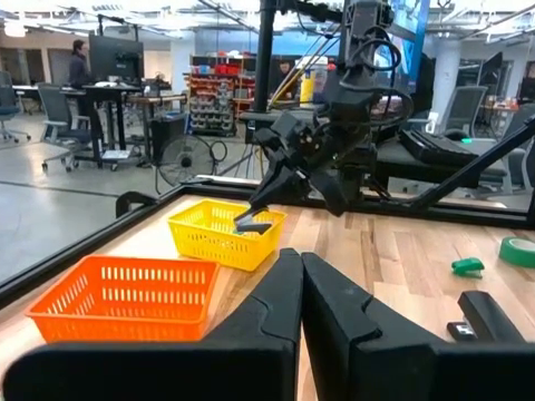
Relative to the gripper, how far over to the left or right is the yellow basket located at x=208, y=241? (Unit: millimeters) Number only. Count left as positive.
97
For this image, determine the depth of the yellow basket located at x=208, y=241. (Unit: millimeters) Number only.
531
need to line the fingers up with the orange basket located at x=124, y=299, which way, left or right?
left
What advance is still needed to bring the fingertips level with the orange basket located at x=124, y=299? (Unit: millimeters) Number only.
258
